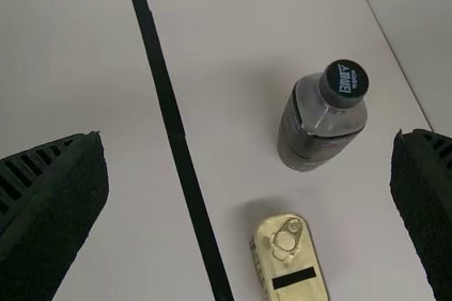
Q: Find the true width of the bottle @ [325, 113].
A: ~7.2 cm
